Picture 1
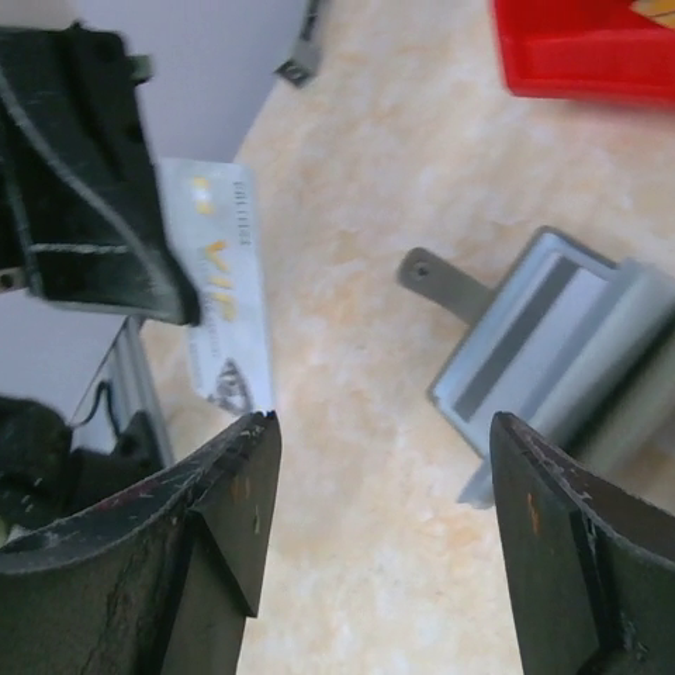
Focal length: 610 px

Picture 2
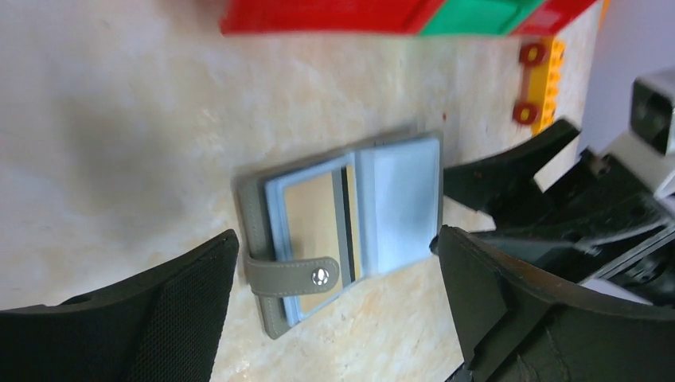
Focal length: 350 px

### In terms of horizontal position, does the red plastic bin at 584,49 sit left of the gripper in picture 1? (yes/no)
No

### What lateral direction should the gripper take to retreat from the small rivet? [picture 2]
Right

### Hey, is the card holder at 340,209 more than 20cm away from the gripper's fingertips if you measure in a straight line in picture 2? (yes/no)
No

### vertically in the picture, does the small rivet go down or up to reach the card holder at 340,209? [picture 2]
Up

